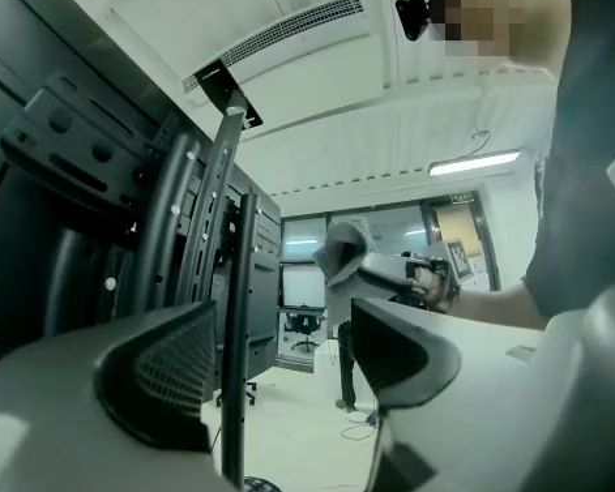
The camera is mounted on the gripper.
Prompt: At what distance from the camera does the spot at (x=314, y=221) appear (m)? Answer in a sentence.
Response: The depth is 3.73 metres.

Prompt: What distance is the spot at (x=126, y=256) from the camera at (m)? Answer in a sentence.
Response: The spot at (x=126, y=256) sits about 0.24 metres away.

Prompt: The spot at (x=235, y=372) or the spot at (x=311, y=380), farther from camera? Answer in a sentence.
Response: The spot at (x=311, y=380) is the more distant one.

